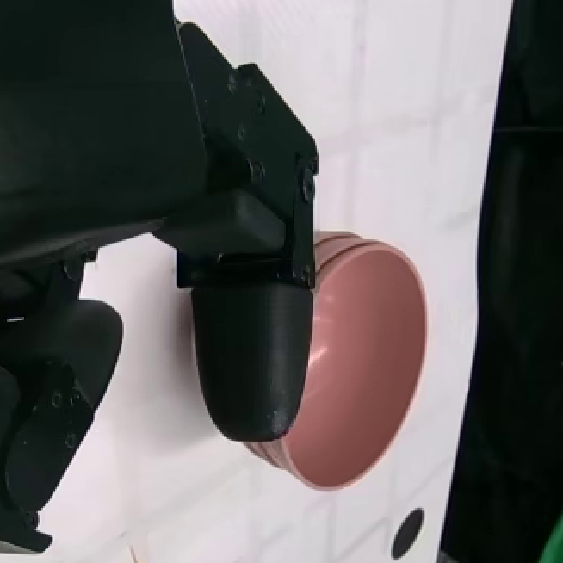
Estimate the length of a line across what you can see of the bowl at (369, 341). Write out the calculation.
True size ~ 13.0 cm
Edge pixels: (310, 486), (389, 246)
Size in pixels = sqrt((389 - 310)**2 + (486 - 246)**2) = 253 px
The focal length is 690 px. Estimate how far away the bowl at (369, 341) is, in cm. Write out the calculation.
Depth = focal length * true size / size in pixels = 690 * 13.0 / 253 = 35.5 cm
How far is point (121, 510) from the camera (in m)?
0.366
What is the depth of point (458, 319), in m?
0.602
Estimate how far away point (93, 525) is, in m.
0.354
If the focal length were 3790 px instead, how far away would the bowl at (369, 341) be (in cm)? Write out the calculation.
Depth = focal length * true size / size in pixels = 3790 * 13.0 / 253 = 194.7 cm
